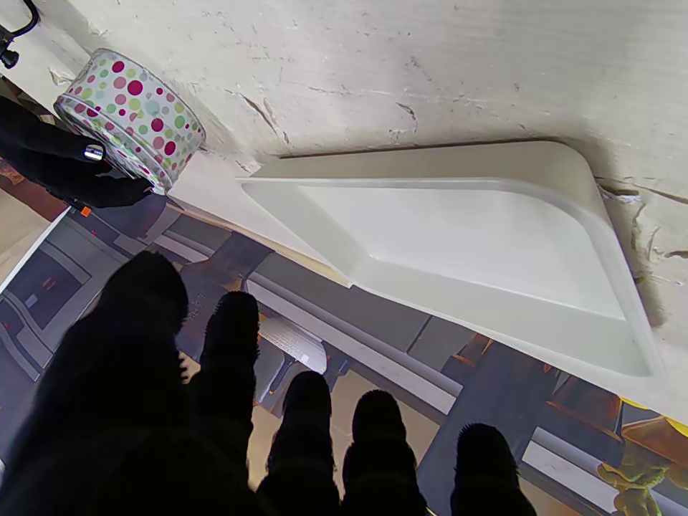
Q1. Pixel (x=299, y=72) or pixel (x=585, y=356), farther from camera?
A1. It would be pixel (x=585, y=356).

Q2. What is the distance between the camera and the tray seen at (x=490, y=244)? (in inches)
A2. 12.0 inches or so.

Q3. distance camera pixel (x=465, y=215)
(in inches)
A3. 11.4 inches or so.

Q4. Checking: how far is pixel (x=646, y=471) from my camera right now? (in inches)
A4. The camera is 17.6 inches from pixel (x=646, y=471).

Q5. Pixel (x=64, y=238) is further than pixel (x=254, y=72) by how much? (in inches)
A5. Approximately 28.1 inches.

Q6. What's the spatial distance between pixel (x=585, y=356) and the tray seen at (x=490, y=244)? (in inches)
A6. Roughly 4.3 inches in a straight line.

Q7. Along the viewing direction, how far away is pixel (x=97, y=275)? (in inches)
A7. Around 33.7 inches.

